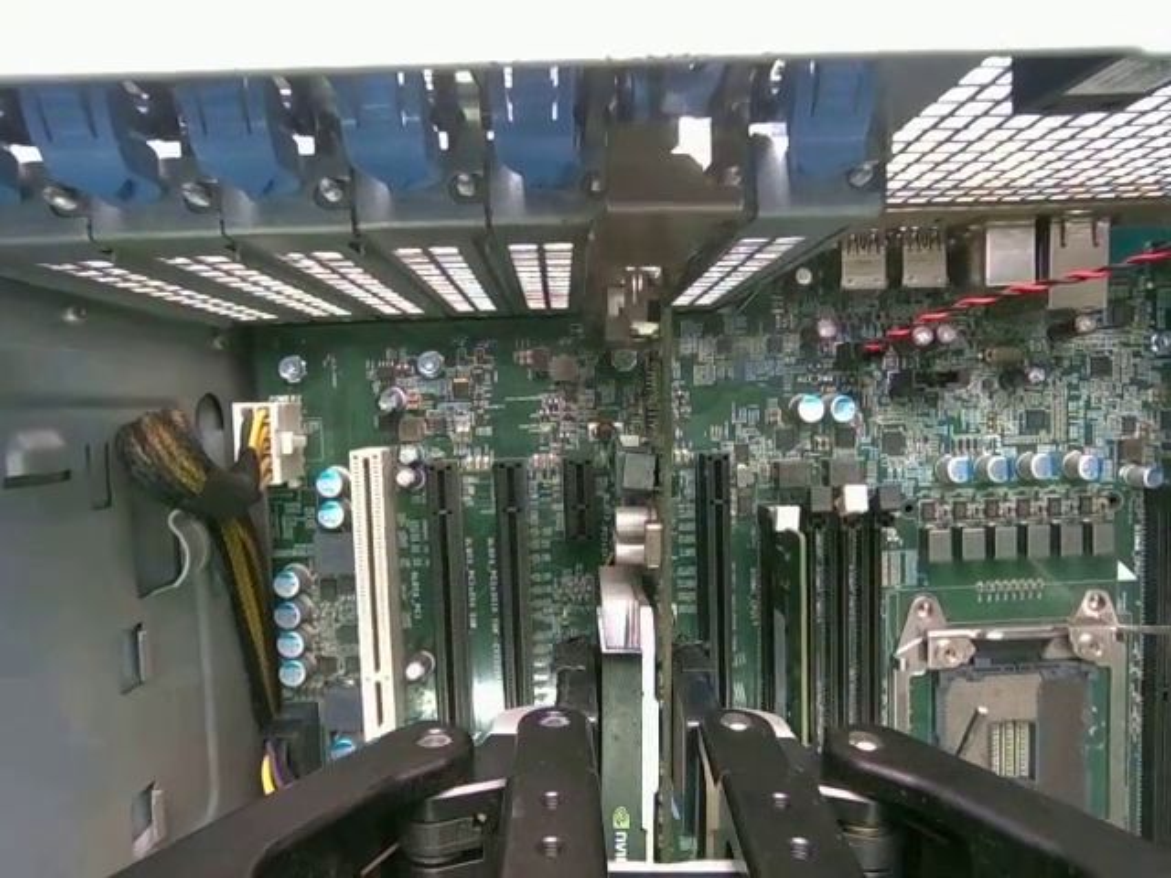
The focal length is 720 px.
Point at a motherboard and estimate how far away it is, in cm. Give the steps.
Location: (851, 531)
Opposite edges: (274, 586), (1145, 529)
Size in pixels = √((1145 - 274)² + (586 - 529)²) = 873 px
Real size ≈ 27.3 cm
Distance = focal length · real size / size in pixels = 720 · 27.3 / 873 = 22.5 cm
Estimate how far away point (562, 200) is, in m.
0.112
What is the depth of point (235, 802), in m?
0.206
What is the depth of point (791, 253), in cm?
14.0
